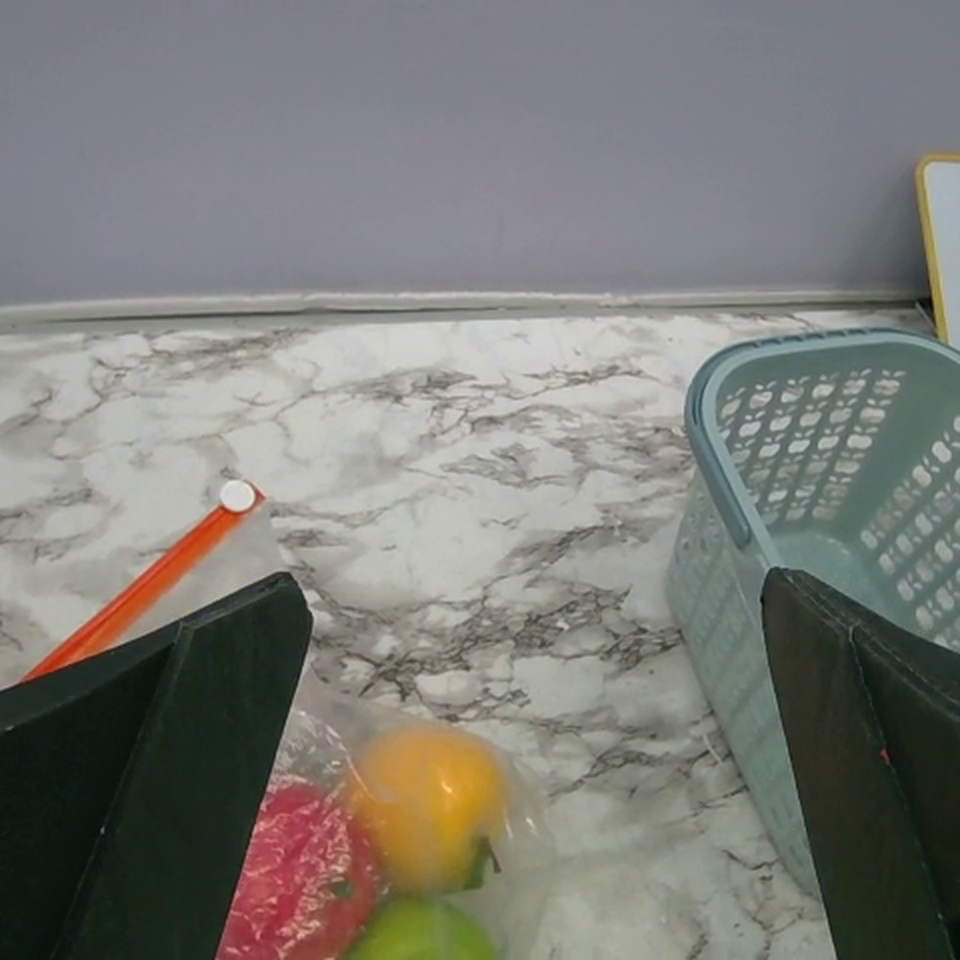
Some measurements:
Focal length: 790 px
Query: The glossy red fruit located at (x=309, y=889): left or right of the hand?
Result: left
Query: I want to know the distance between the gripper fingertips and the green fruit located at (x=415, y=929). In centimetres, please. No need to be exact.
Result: 25
